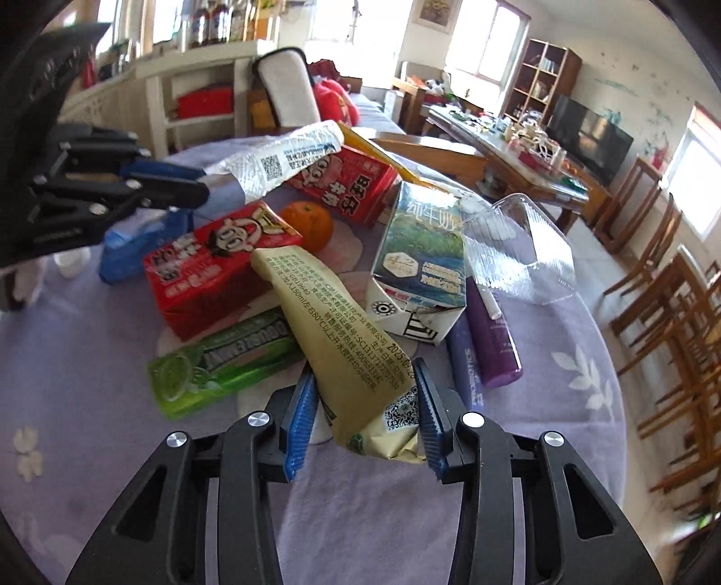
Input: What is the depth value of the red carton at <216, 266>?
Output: approximately 12.7 cm
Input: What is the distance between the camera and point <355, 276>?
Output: approximately 18.3 cm
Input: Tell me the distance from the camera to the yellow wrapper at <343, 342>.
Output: approximately 10.5 cm
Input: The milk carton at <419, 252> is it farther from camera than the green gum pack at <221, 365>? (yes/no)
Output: yes
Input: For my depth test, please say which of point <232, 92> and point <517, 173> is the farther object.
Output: point <517, 173>
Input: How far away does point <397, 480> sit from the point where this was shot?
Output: approximately 10.8 cm
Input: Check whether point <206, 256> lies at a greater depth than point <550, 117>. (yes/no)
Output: no
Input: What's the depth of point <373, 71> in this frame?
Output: approximately 247.3 cm
